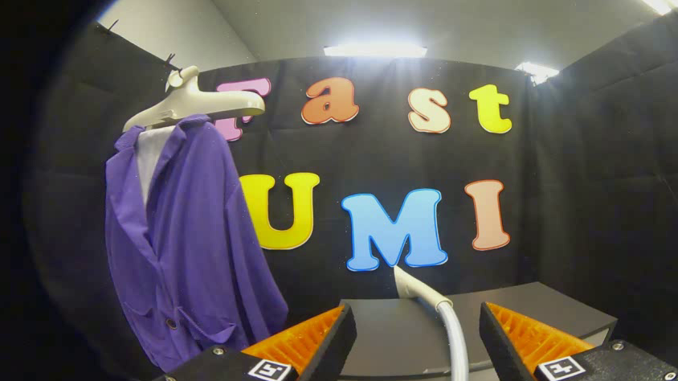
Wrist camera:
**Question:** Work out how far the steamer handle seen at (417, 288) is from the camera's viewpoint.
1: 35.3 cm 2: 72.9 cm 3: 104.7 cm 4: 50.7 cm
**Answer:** 4

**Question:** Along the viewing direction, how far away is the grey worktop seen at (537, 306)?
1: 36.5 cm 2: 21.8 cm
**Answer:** 1

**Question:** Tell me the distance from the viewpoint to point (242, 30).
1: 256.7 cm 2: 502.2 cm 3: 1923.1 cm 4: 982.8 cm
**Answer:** 1

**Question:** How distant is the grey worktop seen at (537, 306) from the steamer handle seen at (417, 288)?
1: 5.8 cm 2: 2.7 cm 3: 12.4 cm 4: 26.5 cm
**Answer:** 4

